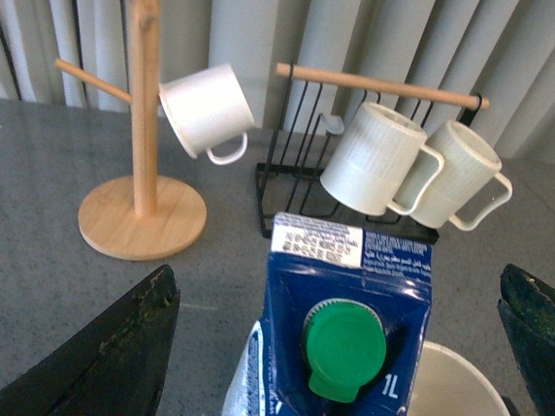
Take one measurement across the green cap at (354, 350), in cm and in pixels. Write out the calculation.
True size ≈ 3.0 cm
Opposite edges: (304, 350), (385, 350)
Size in pixels = 385 - 304 = 81 px
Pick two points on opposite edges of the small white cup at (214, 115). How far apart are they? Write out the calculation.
True size ≈ 6.8 cm
Opposite edges: (175, 132), (247, 102)
Size in pixels = √((247 - 175)² + (132 - 102)²) = 78 px
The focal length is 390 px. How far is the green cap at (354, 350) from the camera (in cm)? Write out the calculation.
Distance from the camera = focal length × true size / size in pixels = 390 × 3.0 / 81 = 14.4 cm
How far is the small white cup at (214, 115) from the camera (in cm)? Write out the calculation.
Distance from the camera = focal length × true size / size in pixels = 390 × 6.8 / 78 = 34.0 cm
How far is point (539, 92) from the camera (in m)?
0.677
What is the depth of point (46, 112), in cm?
54.2
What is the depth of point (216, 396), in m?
0.293
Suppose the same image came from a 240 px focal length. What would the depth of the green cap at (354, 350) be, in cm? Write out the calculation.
Distance from the camera = focal length × true size / size in pixels = 240 × 3.0 / 81 = 8.9 cm
